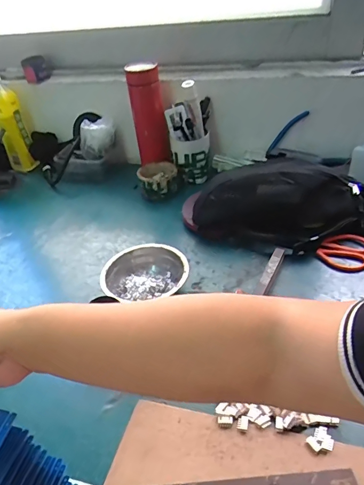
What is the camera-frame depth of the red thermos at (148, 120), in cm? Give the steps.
Opposite edges: (140, 62), (156, 162)
Physical size parallel to the image plane ≈ 20.4 cm
Apparent size = √((156 - 140)² + (162 - 62)²) = 101 px
Focal length ≈ 400 px
Depth = focal length · physical size / apparent size = 400 · 20.4 / 101 = 80.8 cm
